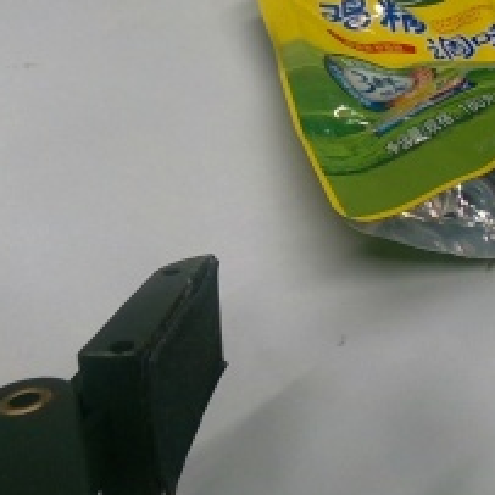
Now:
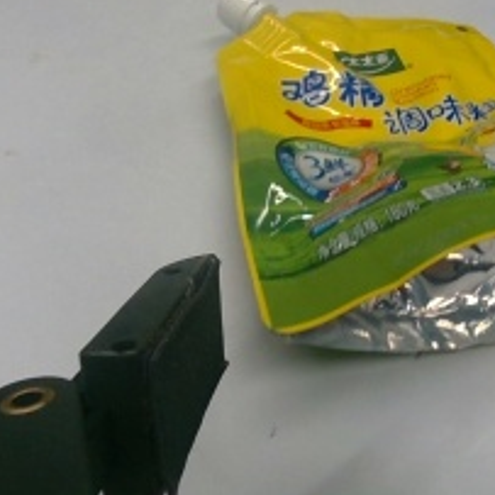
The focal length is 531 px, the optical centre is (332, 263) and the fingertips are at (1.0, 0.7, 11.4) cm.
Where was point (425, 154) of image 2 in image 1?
[483, 66]
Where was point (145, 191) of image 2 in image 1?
[182, 104]
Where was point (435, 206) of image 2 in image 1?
out of view
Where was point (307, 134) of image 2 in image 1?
[351, 53]
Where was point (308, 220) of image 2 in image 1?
[367, 125]
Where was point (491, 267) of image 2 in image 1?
out of view
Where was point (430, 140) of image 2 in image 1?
[480, 61]
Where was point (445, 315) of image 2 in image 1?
out of view
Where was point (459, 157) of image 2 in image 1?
out of view
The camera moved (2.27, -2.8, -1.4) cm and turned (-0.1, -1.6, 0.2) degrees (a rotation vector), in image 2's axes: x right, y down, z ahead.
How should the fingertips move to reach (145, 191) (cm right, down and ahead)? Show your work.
Match in image 1: (182, 104)
Lens distortion: small
Corrected for the turn = (182, 104) rotated by (0.1, 1.6, -0.2) degrees = (197, 105)
Parallax in y = 105 - 191 = -86 px
Pixels from centre = 105 - 263 = -158 px
Depth = (focal length * move down - pixels from centre * move ahead) / parallax = (531 * (-2.8) - (-158) * (-1.4)) / (-86) = (-1486.8 - 221.2) / (-86) = -1708 / (-86) = 19.9 cm
Right of the camera = (x - centre x) * depth / focal length = (145 - 332) * 19.9 / 531 = -7.0 cm
Down from the camera = (y - centre y) * depth / focal length = (191 - 263) * 19.9 / 531 = -2.7 cm
Offset = (right, down, depth) - fingertips = (-7.0, -2.7, 19.9) - (1.0, 0.7, 11.4) = (-8.0, -3.4, 8.5) cm
Between the fingers? no
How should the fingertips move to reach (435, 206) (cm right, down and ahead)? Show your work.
Match in image 1: out of view, so can't triangulate
Estimated depth ≈ 15.3 cm
Right of the camera = (x - centre x) * depth / focal length = (435 - 332) * 15.3 / 531 = 3.0 cm
Down from the camera = (y - centre y) * depth / focal length = (206 - 263) * 15.3 / 531 = -1.6 cm
Offset = (right, down, depth) - fingertips = (3.0, -1.6, 15.3) - (1.0, 0.7, 11.4) = (2.0, -2.3, 3.9) cm
Between the fingers? no
